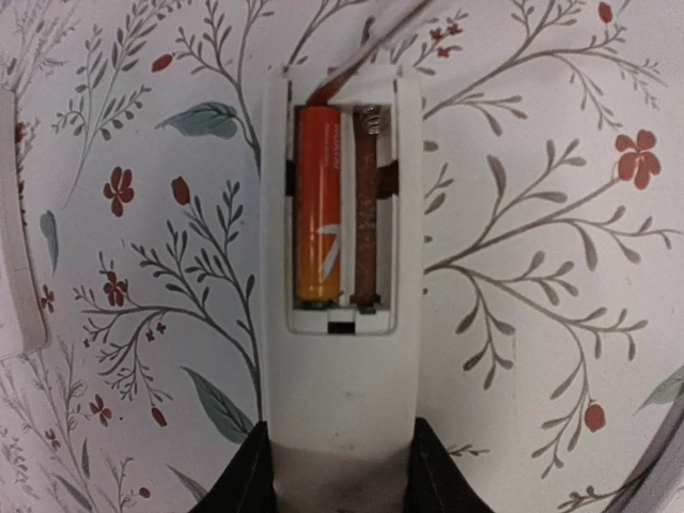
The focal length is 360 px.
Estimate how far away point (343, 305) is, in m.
0.081
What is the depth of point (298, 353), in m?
0.077
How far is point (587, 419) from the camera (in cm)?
8.4
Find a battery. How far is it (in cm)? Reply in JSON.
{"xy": [319, 187], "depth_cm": 7.7}
